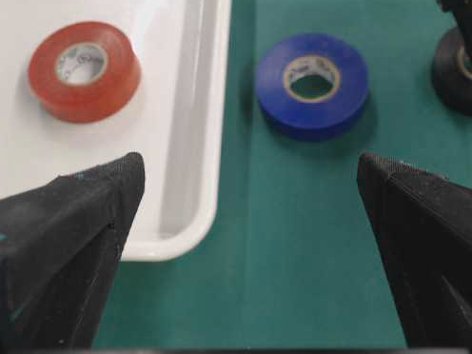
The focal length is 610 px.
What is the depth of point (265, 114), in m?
0.396
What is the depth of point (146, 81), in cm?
43.1
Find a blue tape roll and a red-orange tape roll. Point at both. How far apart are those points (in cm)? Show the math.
Blue tape roll: pixel (320, 119), depth ~ 38.3 cm
Red-orange tape roll: pixel (85, 71), depth ~ 43.1 cm
Gap in the image plane ~ 16.5 cm
Depth gap = 43.1 - 38.3 = 4.8 cm
Straight-line distance = sqrt(gap in the image plane**2 + depth gap**2) = sqrt(16.5**2 + 4.8**2) = 17.2 cm
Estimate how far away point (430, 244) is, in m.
0.113
